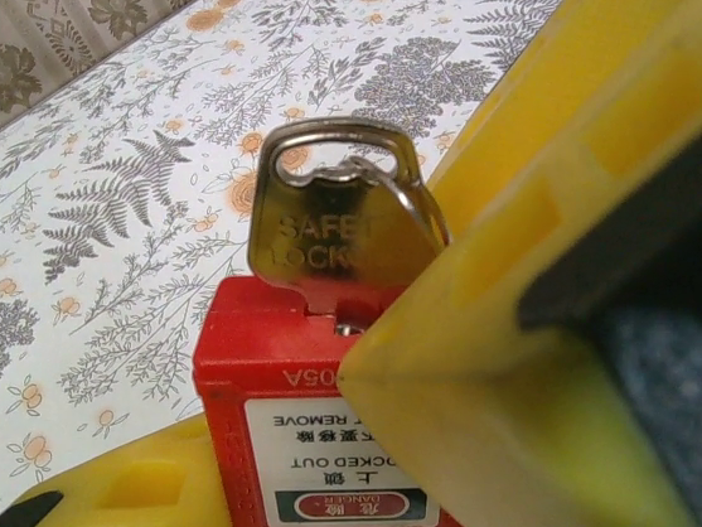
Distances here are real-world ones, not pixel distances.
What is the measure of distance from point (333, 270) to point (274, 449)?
0.085 ft

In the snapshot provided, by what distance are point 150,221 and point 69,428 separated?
15.2 cm

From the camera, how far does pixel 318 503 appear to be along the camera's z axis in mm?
71

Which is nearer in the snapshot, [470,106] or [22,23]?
[470,106]

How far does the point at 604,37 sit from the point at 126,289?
33.1cm

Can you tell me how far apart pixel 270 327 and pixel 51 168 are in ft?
1.439

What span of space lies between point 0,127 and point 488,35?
487mm

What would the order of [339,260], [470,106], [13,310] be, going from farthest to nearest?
[470,106] > [13,310] > [339,260]

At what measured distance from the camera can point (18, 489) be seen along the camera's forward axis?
0.268 meters

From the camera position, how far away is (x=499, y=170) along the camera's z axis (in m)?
0.077

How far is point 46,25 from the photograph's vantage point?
471mm

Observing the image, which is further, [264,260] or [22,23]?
[22,23]

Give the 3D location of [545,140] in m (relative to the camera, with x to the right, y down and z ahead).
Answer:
(0.029, -0.018, 0.074)

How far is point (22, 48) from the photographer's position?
1.528 ft

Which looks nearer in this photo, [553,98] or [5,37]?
[553,98]

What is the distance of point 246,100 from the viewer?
430 millimetres

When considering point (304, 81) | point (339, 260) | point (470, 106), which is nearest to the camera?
point (339, 260)

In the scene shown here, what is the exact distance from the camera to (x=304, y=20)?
0.488m

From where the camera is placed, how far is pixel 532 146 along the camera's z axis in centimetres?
7.4

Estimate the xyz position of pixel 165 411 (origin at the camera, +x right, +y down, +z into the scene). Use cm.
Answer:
(-10.8, 8.6, 28.2)

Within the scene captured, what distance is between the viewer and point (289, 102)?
42.0cm

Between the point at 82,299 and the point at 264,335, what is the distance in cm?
32.2

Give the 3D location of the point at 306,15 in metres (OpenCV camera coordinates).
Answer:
(-0.045, -0.253, 0.493)
